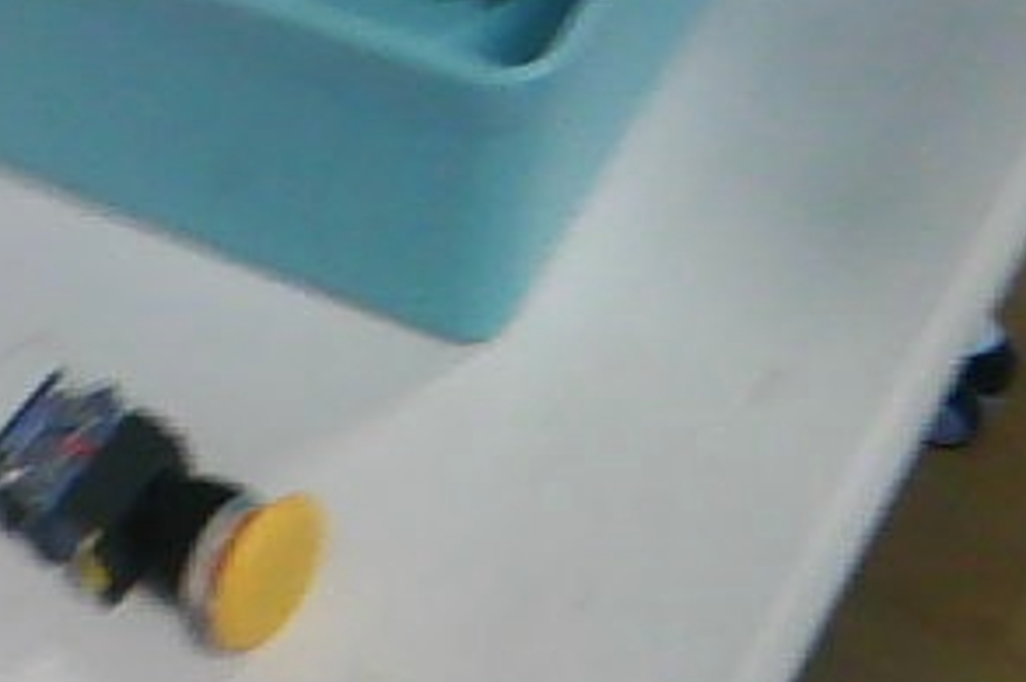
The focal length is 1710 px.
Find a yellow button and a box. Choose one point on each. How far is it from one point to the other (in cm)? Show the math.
Yellow button: pixel (271, 554), depth ≈ 38.8 cm
Box: pixel (85, 12), depth ≈ 40.5 cm
Offset in the image plane ≈ 13.5 cm
Depth offset = 40.5 − 38.8 = 1.7 cm
Total distance = √(offset in the image plane² + depth offset²) = √(13.5² + 1.7²) = 13.6 cm
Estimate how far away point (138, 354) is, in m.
0.440
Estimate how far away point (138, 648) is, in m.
0.402
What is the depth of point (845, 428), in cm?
42.4
